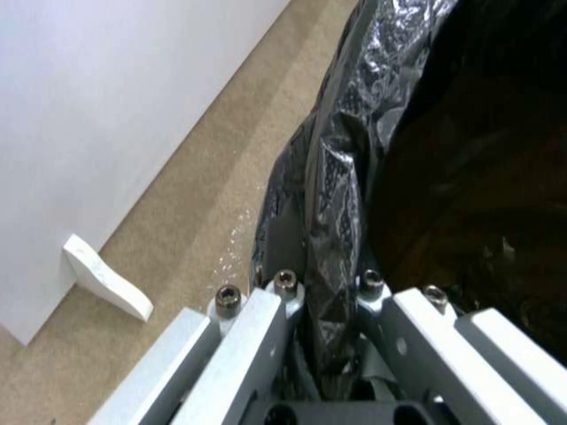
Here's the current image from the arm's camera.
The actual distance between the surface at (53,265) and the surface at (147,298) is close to 0.16 m.
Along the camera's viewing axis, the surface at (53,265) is 0.46 m out.
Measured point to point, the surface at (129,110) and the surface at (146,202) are 0.19 m apart.
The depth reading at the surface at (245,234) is 0.68 m.
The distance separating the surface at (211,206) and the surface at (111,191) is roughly 0.21 m.
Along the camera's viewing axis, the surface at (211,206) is 0.69 m out.
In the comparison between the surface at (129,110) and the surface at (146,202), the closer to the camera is the surface at (129,110).
